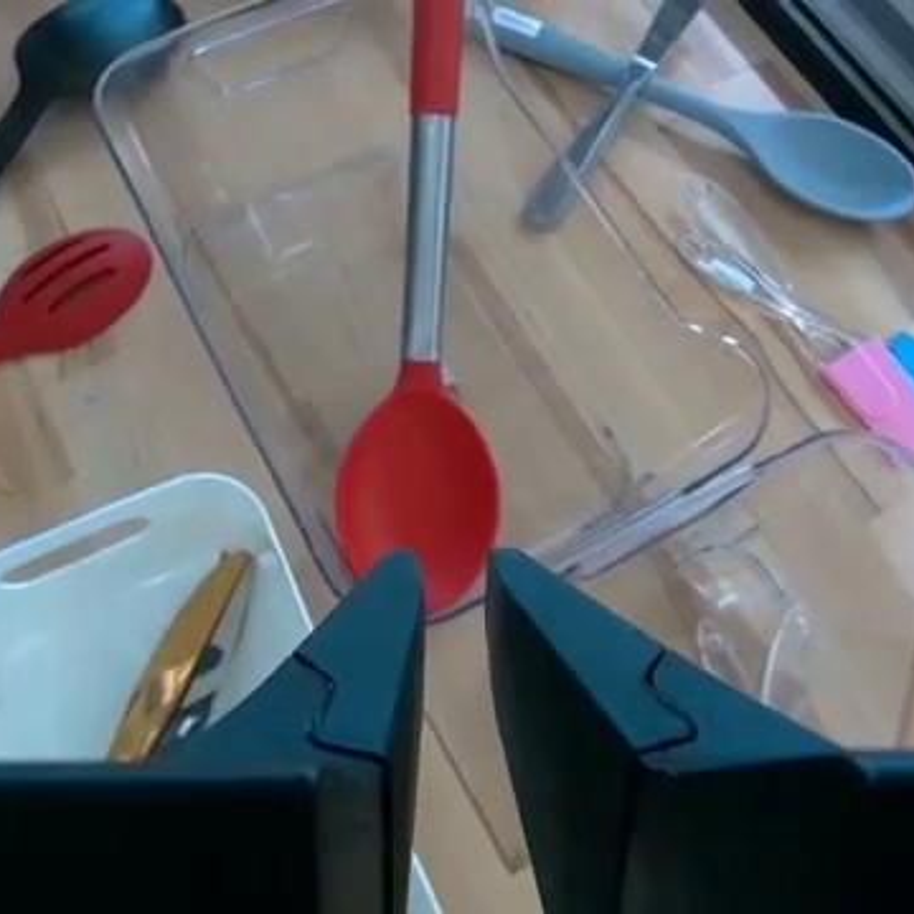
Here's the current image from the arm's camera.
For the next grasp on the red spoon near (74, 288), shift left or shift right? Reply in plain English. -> Hmm, left.
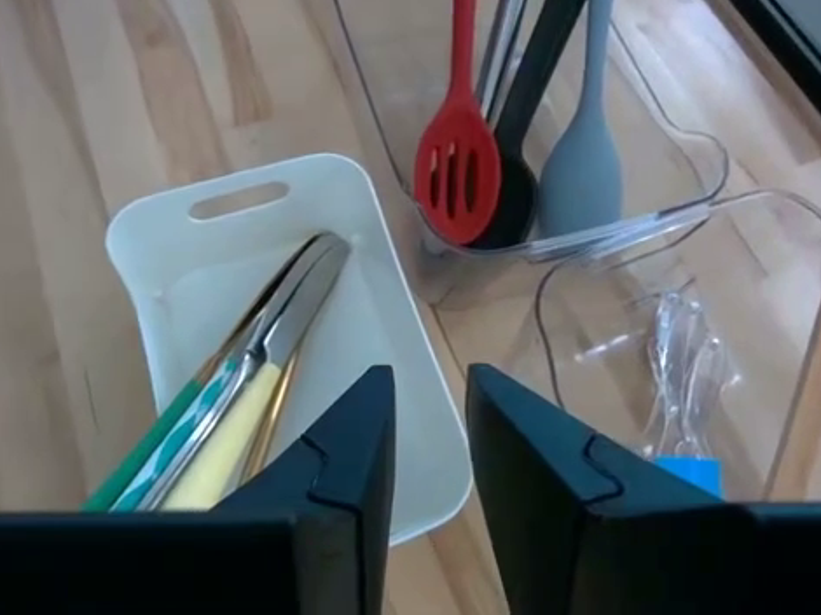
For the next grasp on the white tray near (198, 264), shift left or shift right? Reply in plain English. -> Hmm, left.
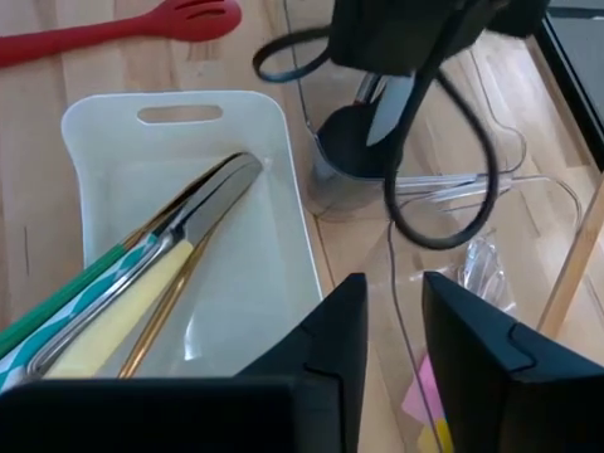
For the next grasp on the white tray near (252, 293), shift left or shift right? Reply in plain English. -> Hmm, left.
